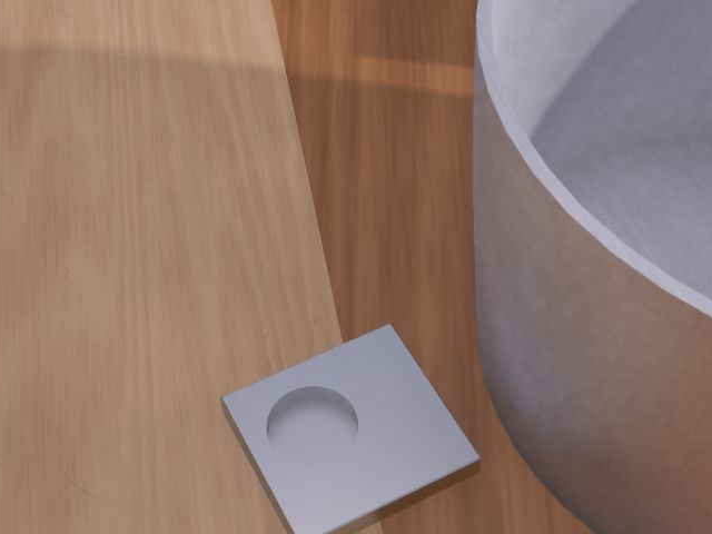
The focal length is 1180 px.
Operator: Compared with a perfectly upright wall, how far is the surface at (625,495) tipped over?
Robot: 5 degrees
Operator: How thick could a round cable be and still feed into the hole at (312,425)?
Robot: 3 centimeters
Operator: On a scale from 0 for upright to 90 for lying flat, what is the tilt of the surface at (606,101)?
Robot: 5 degrees
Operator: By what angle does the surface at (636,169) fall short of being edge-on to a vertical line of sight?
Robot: 90 degrees
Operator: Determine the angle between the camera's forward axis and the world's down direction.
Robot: 38 degrees
